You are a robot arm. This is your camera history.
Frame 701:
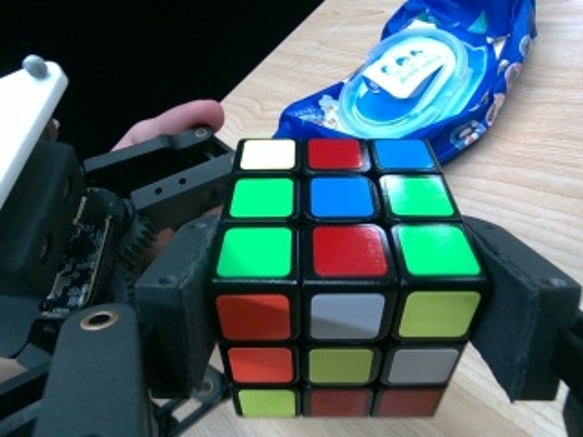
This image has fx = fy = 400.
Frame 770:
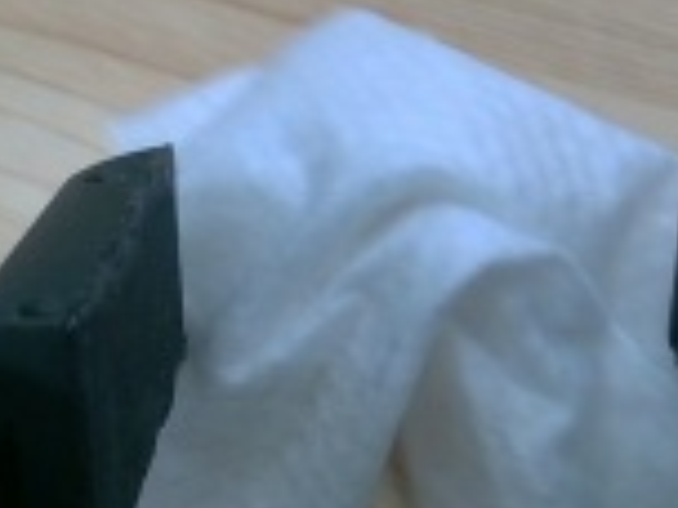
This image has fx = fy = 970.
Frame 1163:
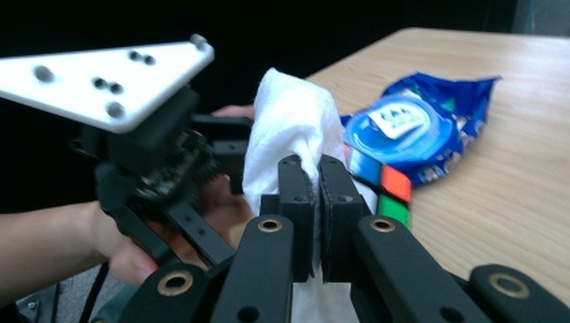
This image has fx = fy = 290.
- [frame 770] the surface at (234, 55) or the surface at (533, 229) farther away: surface at (234, 55)
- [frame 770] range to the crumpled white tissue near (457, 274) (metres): 0.100
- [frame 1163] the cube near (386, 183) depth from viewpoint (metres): 0.130
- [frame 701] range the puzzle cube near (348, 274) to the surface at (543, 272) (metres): 0.035
